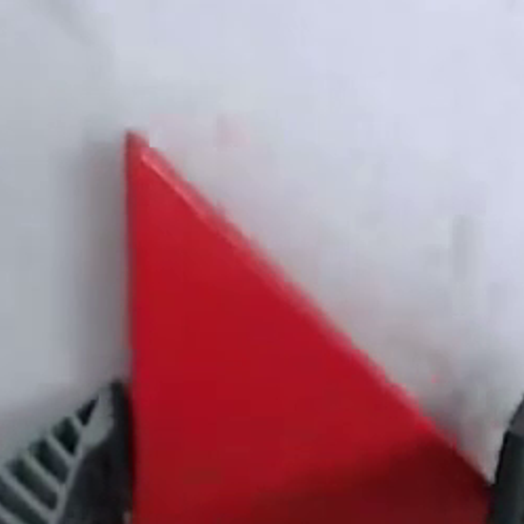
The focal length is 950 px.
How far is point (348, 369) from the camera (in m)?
0.12
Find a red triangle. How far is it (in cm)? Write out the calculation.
Pixel: (301, 501)
Edges: (136, 444), (447, 441)
Span in the image = √((447 − 136)² + (444 − 441)²) = 311 px
Physical span ≈ 3.9 cm
Distance = focal length × physical span / span in the image = 950 × 3.9 / 311 = 11.9 cm
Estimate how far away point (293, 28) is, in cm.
10.8
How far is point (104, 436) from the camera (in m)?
0.11
